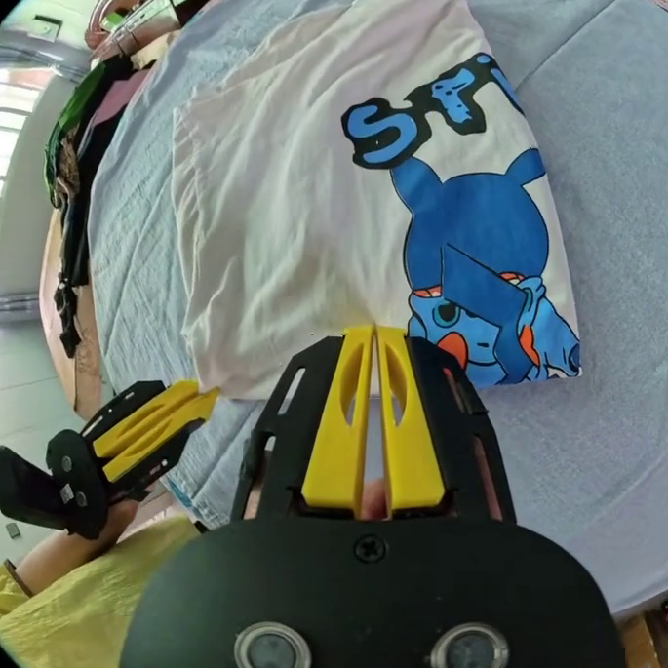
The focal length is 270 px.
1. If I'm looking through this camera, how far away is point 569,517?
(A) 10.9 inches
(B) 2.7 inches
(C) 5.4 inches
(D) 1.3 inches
(C) 5.4 inches
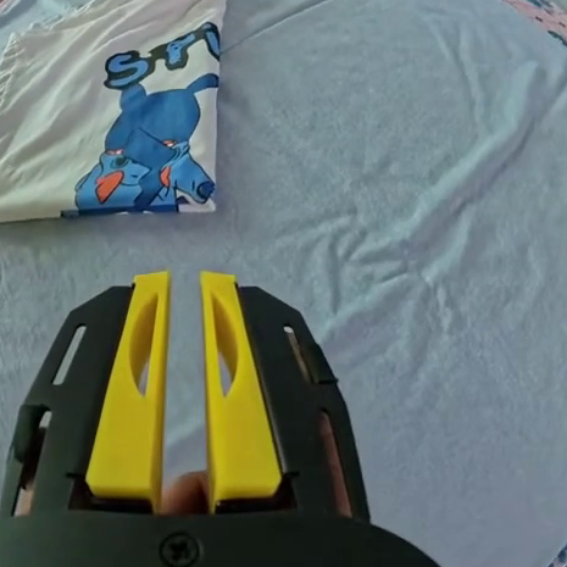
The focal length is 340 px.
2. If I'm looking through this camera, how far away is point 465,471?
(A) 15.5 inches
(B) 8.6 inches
(B) 8.6 inches
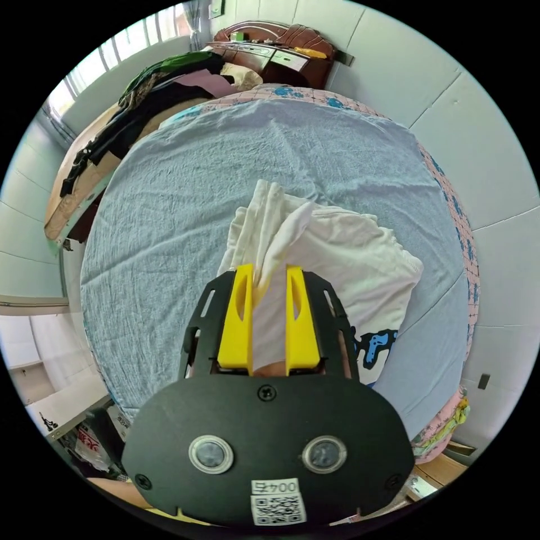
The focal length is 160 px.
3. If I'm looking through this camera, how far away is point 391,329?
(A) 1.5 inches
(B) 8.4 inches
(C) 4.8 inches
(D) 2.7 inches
(B) 8.4 inches
